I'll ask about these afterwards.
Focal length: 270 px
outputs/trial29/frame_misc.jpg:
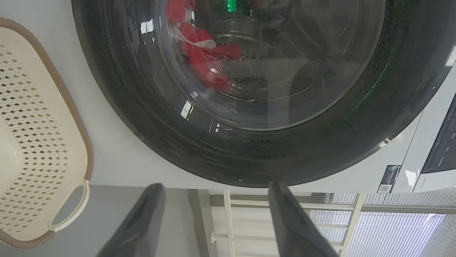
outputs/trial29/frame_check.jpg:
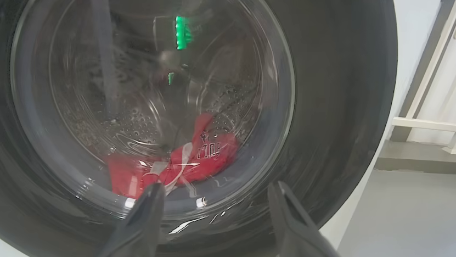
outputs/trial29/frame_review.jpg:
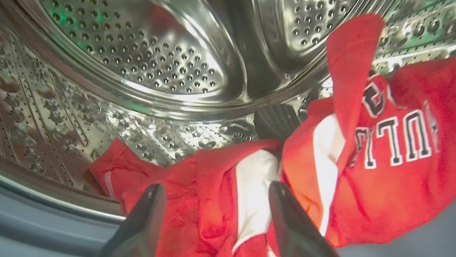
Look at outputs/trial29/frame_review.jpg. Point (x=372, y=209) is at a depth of 5 inches.
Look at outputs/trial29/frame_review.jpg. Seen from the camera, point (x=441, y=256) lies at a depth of 4 inches.
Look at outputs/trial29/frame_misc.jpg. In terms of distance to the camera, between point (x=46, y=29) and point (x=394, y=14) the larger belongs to point (x=46, y=29).
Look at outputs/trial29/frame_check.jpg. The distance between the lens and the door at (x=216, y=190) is 15 inches.
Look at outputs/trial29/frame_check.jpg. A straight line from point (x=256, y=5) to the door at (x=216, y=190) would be 9 inches long.
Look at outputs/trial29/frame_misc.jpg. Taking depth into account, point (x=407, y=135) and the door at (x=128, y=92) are 18 inches apart.
